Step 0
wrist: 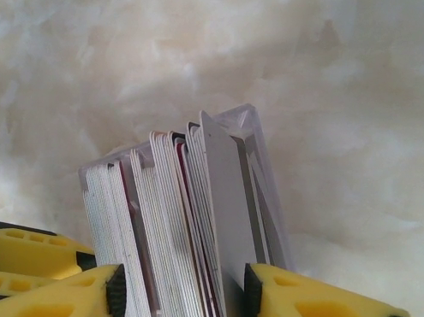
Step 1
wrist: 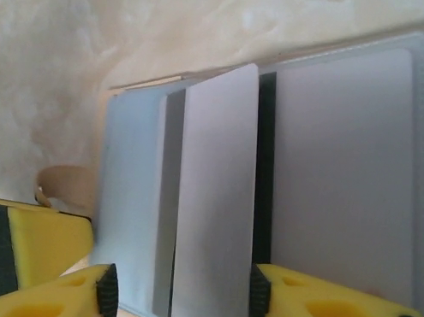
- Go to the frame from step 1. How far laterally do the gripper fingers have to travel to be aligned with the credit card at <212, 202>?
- 0.9 centimeters to the right
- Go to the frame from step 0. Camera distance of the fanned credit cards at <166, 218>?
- 11.8 centimeters
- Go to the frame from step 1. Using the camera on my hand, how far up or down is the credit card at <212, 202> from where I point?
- 1.1 centimeters up
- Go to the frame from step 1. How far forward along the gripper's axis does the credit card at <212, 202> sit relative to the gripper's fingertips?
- 2.2 centimeters
